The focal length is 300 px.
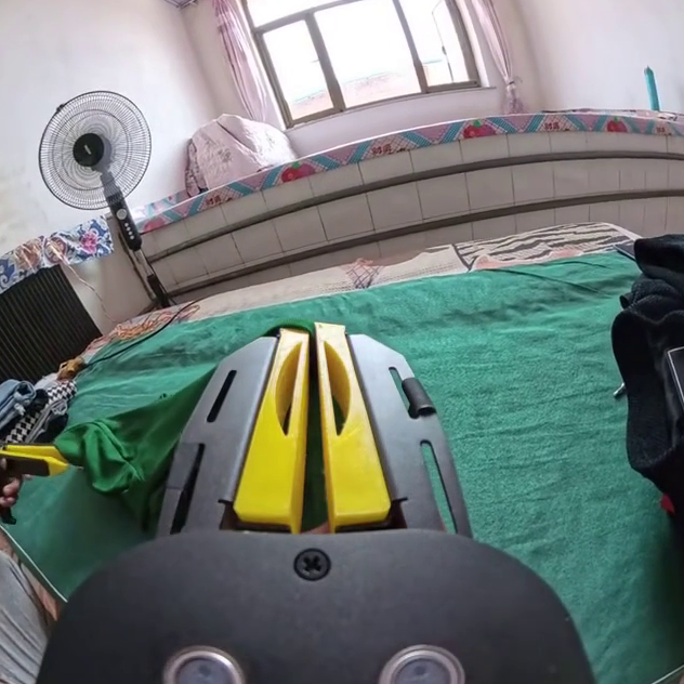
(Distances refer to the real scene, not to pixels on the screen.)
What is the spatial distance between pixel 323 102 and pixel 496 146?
3245 millimetres

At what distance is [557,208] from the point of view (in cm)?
146.7

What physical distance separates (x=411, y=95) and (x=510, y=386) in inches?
165.43

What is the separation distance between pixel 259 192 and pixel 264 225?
0.685ft

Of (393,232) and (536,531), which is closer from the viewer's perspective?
(536,531)

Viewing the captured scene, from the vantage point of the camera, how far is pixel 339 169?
4.932ft

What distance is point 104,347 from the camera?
3.865ft

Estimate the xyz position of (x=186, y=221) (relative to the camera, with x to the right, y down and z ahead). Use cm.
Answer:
(-99.2, -78.0, 171.6)

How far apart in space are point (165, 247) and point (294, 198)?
99.1 cm

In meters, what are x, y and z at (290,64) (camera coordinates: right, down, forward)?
(-0.625, -3.764, 3.086)

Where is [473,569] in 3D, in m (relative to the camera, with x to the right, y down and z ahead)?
(0.025, 0.043, 0.045)

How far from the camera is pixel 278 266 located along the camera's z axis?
73.37 inches

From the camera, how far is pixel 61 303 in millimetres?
1208

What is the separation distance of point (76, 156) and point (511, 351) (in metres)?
1.81

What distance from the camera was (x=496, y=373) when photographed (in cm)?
52.1

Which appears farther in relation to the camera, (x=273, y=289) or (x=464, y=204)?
(x=464, y=204)

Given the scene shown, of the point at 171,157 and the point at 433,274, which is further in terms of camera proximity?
the point at 171,157

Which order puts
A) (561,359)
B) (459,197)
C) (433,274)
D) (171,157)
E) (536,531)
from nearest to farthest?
(536,531) → (561,359) → (433,274) → (459,197) → (171,157)

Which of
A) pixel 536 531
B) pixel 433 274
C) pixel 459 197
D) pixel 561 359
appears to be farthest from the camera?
pixel 459 197

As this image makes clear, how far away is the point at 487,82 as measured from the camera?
9.318ft

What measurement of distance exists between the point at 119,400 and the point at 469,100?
4.60 meters

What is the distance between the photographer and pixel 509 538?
0.965ft

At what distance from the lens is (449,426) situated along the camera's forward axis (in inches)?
18.11
